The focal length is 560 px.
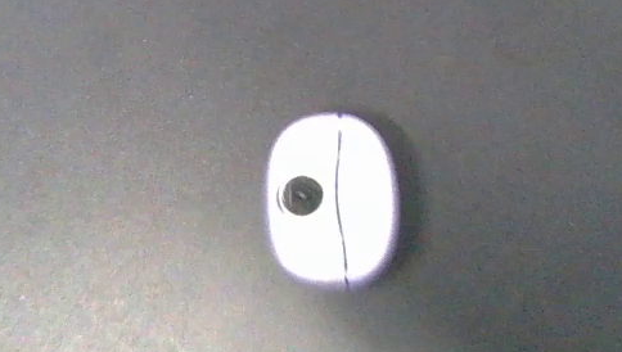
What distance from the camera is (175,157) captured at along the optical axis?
22.3 cm

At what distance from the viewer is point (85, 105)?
230 millimetres

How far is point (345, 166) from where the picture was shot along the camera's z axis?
19.3 centimetres

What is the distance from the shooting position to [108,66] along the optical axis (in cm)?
23.3

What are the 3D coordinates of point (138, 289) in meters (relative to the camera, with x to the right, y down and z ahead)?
(-0.066, 0.043, 0.214)

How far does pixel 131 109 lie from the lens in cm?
22.8

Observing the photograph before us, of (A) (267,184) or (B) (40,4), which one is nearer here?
(A) (267,184)

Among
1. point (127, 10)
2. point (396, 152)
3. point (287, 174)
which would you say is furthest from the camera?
point (127, 10)

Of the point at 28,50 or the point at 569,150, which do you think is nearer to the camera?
the point at 569,150

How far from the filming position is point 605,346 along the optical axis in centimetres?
19.7

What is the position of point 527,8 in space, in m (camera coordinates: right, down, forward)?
(0.088, -0.068, 0.222)

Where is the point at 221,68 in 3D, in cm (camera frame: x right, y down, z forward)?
(-3.7, -4.5, 22.8)

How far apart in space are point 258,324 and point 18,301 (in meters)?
0.10

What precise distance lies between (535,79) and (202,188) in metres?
0.14

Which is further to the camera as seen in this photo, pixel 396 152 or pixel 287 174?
pixel 396 152

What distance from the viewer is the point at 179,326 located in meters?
0.21

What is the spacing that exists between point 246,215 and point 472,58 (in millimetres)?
109

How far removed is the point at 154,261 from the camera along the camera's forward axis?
0.21 m

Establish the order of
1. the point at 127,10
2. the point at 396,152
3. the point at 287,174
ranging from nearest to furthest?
the point at 287,174 → the point at 396,152 → the point at 127,10

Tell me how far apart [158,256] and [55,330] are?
4.7 cm

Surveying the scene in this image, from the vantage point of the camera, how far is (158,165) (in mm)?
223
